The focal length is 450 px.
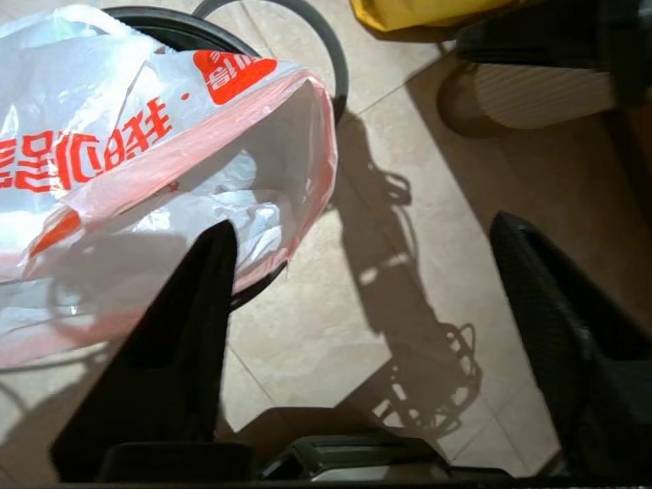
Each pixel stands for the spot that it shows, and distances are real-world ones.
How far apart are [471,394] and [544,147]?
502 mm

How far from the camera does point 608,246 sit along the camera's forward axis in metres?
0.96

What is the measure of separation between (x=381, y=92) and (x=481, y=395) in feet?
1.88

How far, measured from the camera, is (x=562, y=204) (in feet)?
2.98

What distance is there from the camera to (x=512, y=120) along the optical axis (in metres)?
0.69

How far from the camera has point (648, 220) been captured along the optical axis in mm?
1006

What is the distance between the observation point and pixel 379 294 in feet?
2.45

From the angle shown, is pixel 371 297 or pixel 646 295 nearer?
pixel 371 297

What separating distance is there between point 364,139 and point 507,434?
62.1 cm

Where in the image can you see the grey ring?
(339,63)

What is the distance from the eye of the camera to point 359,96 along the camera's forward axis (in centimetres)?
73.0

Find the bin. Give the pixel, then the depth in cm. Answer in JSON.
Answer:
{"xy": [179, 28], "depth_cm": 36.2}

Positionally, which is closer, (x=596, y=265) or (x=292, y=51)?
(x=292, y=51)

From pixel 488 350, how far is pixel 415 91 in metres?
0.49

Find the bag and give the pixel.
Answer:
(55, 169)

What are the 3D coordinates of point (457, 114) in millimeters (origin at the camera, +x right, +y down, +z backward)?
(218, -218, -754)

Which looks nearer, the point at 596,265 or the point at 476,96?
the point at 476,96

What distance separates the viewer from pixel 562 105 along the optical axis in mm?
604

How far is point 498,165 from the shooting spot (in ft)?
2.77

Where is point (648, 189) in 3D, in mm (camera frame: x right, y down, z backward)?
(707, -121, -986)
